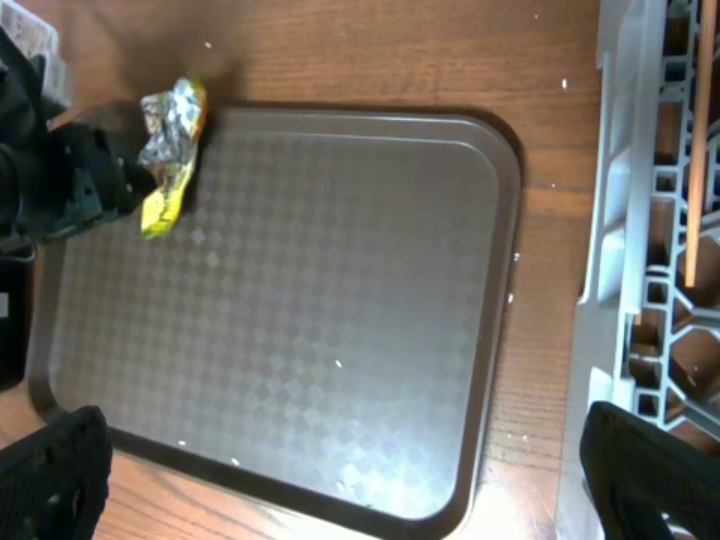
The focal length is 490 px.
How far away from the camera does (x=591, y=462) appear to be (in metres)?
0.095

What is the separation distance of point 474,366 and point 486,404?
0.026 m

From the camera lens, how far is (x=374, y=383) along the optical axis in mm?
359

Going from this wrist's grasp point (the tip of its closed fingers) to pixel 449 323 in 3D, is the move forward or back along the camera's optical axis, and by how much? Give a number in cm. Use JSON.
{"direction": "forward", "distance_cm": 25.1}

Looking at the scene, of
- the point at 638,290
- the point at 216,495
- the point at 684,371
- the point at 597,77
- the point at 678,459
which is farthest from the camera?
the point at 216,495

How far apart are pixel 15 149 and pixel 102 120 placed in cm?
16.6

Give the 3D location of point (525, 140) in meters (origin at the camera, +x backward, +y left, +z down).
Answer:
(-0.338, -0.113, -0.089)

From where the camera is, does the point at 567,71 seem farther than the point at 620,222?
Yes

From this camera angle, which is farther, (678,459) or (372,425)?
(372,425)

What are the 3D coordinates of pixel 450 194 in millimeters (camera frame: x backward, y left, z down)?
(-350, -64, -54)

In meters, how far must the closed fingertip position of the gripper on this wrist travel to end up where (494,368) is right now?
0.260

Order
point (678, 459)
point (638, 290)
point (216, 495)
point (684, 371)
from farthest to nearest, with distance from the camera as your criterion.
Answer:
point (216, 495) → point (684, 371) → point (638, 290) → point (678, 459)

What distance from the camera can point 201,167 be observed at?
410 millimetres

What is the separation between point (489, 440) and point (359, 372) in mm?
101

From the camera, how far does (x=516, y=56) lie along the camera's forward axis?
1.122ft

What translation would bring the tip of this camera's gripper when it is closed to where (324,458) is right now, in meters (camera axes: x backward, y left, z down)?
(-0.272, 0.022, 0.108)

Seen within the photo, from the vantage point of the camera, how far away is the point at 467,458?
1.101 ft

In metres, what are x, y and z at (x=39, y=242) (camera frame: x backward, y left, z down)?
(-0.327, 0.224, -0.019)

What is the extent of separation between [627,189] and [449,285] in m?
0.135

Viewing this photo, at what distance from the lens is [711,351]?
298 millimetres

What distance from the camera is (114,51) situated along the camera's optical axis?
446 millimetres

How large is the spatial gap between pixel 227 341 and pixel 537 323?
0.237 metres

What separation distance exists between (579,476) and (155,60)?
1.542ft

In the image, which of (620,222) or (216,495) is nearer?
(620,222)

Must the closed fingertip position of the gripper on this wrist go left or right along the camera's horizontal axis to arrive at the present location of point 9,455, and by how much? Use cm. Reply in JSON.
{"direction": "left", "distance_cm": 4.6}

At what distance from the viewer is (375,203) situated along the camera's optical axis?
365mm

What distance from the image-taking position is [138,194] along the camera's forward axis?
1.247 ft
